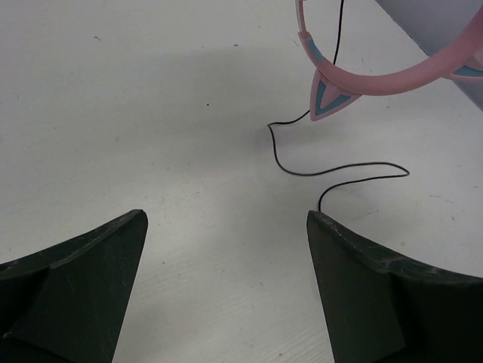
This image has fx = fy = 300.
The forward offset of the pink cat-ear headband from the gripper's fingertips along the tool axis is sixteen centimetres.
Relative to the end effector, the pink cat-ear headband falls on the right.
